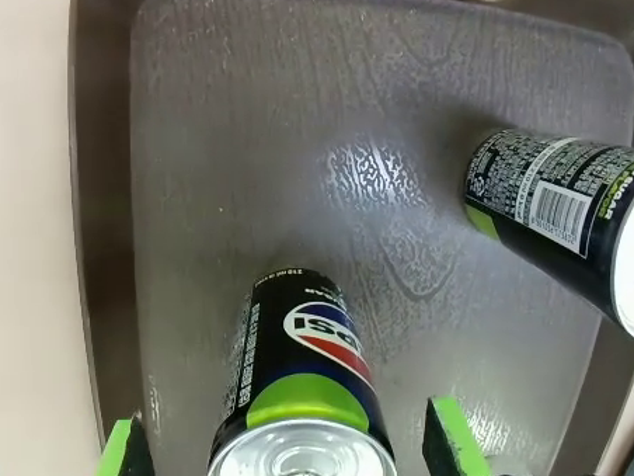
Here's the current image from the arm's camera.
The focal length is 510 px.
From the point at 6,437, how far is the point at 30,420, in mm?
Estimated: 26 mm.

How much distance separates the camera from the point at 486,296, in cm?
24.5 cm from the camera.

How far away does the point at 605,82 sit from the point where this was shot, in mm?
222 mm, roughly.

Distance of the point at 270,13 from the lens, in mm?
Depth: 202 mm.

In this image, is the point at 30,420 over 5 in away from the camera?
Yes

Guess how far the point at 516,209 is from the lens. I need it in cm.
17.1 cm, roughly.

